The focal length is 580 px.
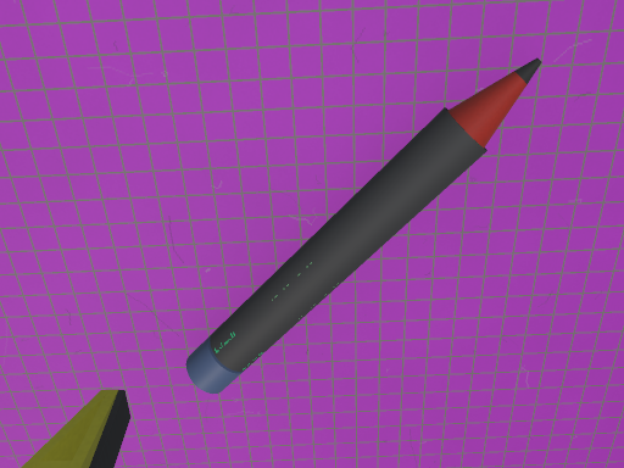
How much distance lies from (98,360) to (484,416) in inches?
5.61

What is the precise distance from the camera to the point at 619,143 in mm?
166

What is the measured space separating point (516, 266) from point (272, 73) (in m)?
0.098

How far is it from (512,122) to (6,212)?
0.493 feet

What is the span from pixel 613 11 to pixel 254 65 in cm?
9.3

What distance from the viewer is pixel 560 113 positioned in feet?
0.529

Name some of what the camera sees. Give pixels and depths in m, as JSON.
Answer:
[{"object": "marker", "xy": [357, 230], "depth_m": 0.161}]

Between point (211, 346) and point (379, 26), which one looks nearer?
point (379, 26)

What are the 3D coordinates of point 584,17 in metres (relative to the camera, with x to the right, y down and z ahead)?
(0.070, -0.055, 0.149)

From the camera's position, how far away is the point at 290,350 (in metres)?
0.202

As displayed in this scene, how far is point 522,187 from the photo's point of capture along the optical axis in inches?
6.78

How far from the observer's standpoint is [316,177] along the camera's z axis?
170 mm

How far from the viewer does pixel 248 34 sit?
0.493ft

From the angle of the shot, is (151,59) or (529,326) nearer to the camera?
(151,59)

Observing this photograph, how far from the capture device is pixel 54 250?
0.181 meters

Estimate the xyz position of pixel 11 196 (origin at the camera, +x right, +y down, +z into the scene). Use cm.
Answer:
(-8.9, -1.1, 17.2)

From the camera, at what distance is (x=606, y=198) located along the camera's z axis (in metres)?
0.174

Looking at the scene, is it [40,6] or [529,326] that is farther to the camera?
[529,326]
